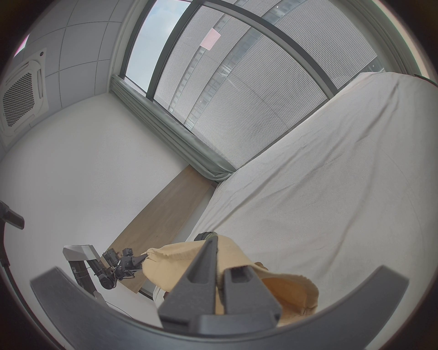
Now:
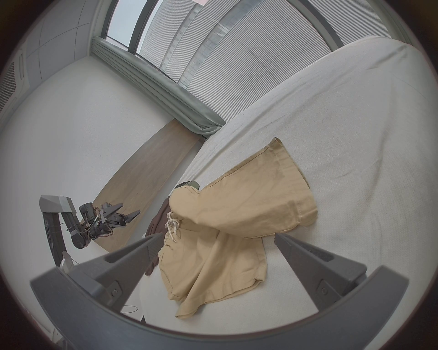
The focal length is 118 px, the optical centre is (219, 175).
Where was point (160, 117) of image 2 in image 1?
[176, 162]
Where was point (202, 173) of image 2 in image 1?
[220, 226]
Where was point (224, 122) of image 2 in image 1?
[235, 169]
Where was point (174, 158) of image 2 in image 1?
[190, 203]
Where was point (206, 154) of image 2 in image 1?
[221, 203]
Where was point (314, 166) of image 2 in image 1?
[305, 240]
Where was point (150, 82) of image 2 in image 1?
[167, 131]
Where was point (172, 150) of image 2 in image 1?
[188, 196]
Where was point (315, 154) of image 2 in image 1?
[307, 231]
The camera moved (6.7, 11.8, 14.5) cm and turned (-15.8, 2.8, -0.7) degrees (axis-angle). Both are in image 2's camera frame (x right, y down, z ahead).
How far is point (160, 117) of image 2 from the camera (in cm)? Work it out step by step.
Match in image 1: (176, 162)
Lens distortion: too large to triangulate
Depth by eye ≈ 119.6 cm
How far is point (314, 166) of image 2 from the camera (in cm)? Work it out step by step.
Match in image 1: (305, 240)
Lens distortion: too large to triangulate
Depth by eye ≈ 15.8 cm
